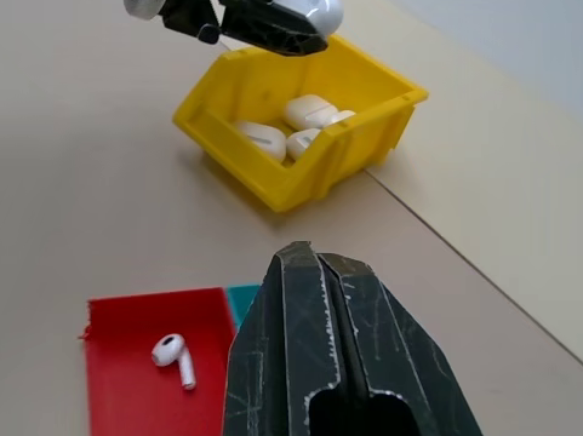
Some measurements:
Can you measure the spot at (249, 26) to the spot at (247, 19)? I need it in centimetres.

0.6 cm

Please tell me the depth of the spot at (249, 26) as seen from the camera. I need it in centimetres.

31.4 cm

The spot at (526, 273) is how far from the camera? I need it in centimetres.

38.4 cm

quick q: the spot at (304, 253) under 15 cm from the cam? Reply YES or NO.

YES

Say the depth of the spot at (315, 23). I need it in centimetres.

33.3 cm

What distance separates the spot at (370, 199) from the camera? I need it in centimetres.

40.8 cm

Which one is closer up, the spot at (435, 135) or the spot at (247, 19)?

the spot at (247, 19)

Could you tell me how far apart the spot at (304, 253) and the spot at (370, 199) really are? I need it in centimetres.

33.3 cm

